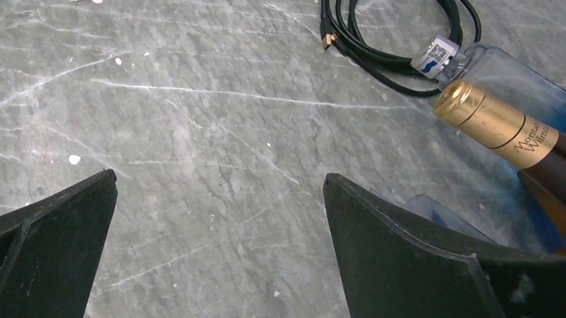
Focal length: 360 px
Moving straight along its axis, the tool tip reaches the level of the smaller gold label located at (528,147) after 5.0 cm.
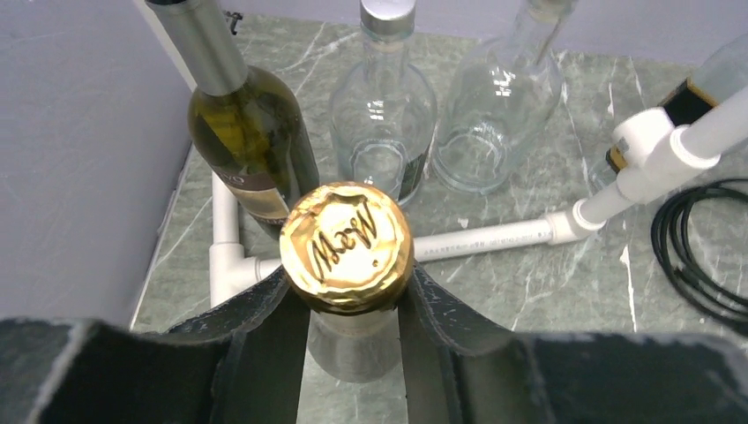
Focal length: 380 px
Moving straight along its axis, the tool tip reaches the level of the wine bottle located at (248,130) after 10.5 cm.
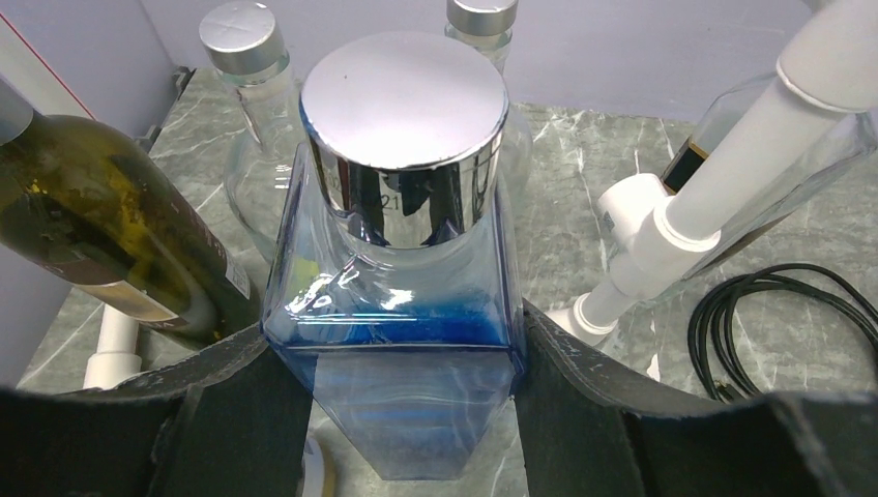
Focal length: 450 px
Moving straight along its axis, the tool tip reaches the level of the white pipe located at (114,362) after 6.0 cm.
